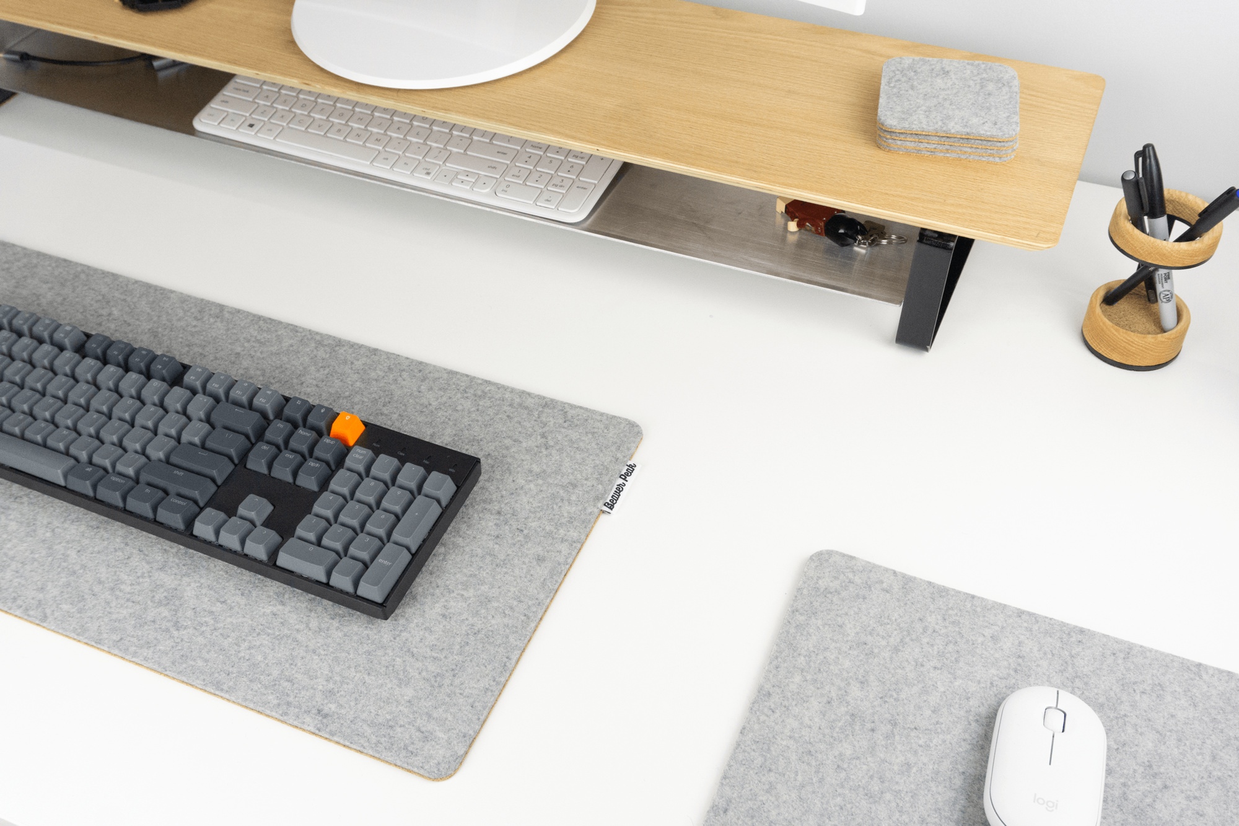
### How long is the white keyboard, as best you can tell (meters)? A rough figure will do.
about 0.35 m

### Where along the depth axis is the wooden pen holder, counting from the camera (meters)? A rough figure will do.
about 1.13 m

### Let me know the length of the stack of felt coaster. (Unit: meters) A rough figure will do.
about 0.10 m

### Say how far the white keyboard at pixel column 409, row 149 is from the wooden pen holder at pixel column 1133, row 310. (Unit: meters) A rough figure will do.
about 0.61 m

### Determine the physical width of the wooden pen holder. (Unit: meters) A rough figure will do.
about 0.07 m

